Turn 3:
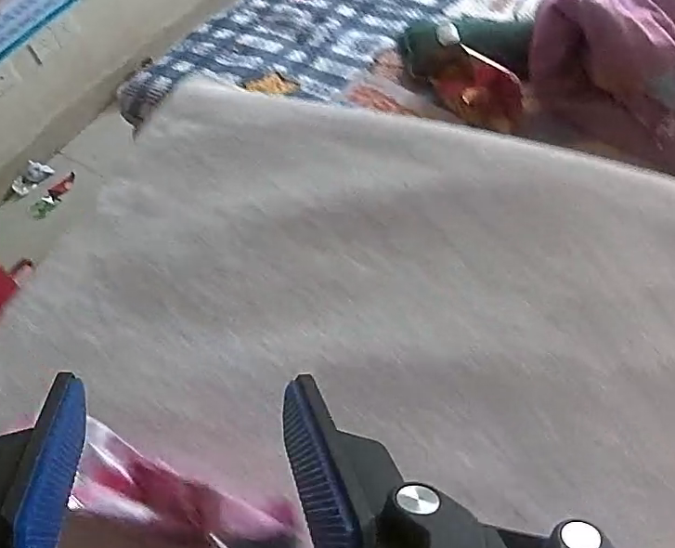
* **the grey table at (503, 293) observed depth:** 10.7 inches.
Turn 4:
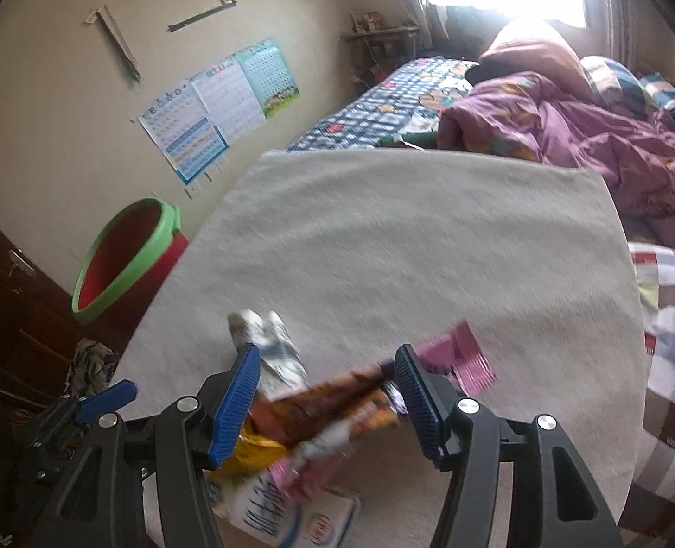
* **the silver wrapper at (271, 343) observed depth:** 7.5 inches.
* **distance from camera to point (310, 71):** 75.8 inches.
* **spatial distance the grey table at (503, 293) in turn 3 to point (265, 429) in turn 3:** 5.1 inches.
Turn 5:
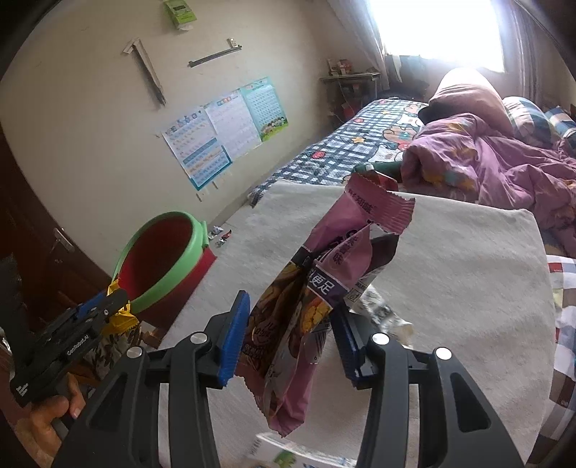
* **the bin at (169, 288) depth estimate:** 11.6 inches.
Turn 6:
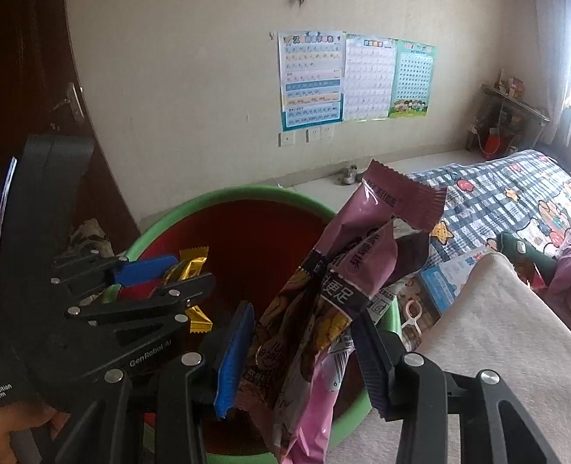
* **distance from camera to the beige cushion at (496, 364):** 6.4 inches.
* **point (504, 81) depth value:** 64.3 inches.
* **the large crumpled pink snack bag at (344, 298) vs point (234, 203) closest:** The large crumpled pink snack bag at (344, 298).
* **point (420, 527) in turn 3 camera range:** 3.0 inches.
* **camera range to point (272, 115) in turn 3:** 14.3 inches.
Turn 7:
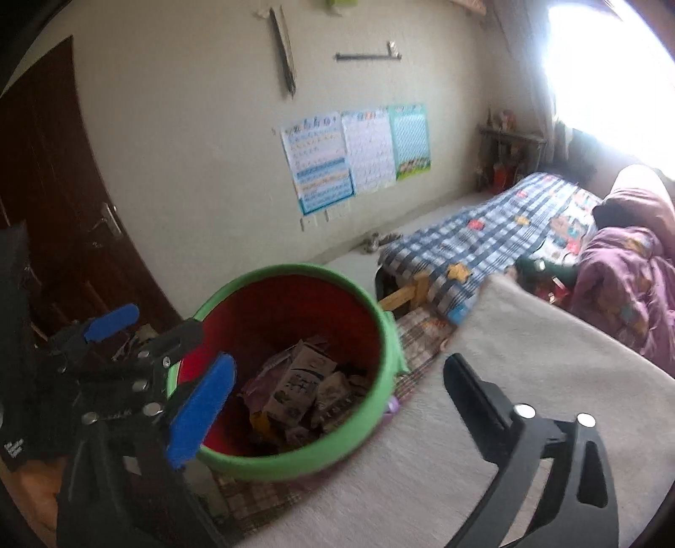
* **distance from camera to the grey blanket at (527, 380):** 7.8 inches.
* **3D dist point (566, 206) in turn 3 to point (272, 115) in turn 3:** 7.6 inches.
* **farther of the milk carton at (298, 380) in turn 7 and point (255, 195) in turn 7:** Point (255, 195) in turn 7.
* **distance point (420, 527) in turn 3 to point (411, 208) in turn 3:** 9.6 inches.
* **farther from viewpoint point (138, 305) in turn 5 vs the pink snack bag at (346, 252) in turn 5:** Point (138, 305) in turn 5.
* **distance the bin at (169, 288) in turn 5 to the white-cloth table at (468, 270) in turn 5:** 16.3 inches.
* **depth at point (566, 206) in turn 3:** 11.6 inches.
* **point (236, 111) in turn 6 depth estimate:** 50.7 inches.
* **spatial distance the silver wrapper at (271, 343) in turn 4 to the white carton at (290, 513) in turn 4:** 4.6 inches.
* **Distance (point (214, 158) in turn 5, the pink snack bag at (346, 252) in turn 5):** 71.0 inches.
